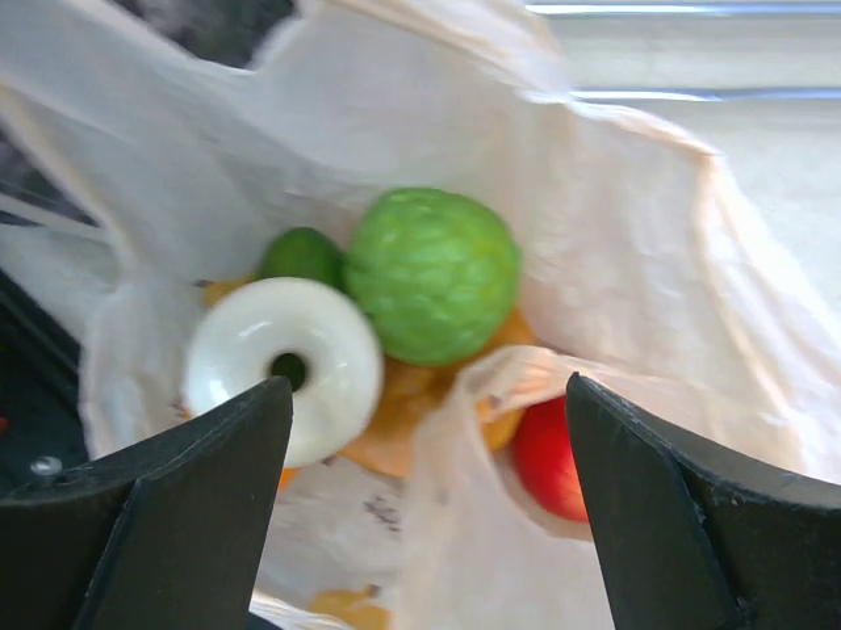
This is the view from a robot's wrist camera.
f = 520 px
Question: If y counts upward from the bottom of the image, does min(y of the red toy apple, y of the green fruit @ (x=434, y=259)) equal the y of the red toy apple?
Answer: yes

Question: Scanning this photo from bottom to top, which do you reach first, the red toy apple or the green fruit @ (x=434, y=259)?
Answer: the red toy apple

